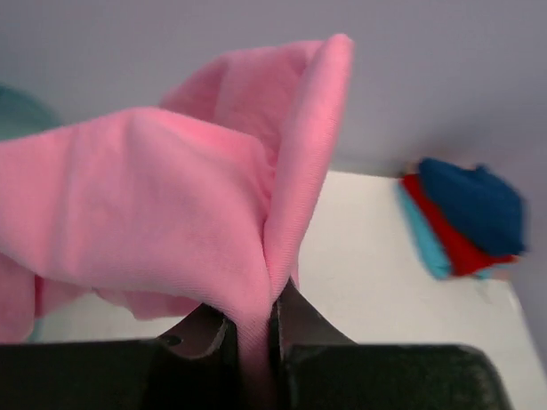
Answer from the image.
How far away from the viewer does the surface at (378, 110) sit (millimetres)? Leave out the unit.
568
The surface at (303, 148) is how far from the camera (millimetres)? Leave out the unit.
100
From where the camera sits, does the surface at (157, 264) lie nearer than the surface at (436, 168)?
yep
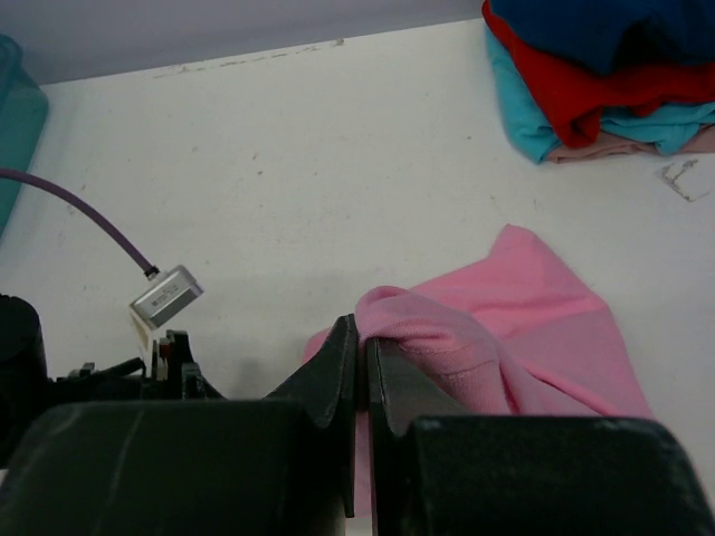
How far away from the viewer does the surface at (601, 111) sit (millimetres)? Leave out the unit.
399
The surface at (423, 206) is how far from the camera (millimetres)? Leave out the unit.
466
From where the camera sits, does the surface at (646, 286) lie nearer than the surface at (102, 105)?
yep
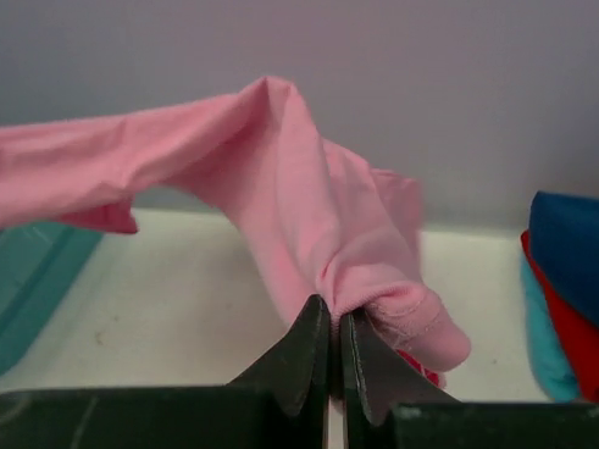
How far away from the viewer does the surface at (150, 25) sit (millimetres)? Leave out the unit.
574
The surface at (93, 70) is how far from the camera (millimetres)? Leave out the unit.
650
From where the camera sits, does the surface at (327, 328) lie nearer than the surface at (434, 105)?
yep
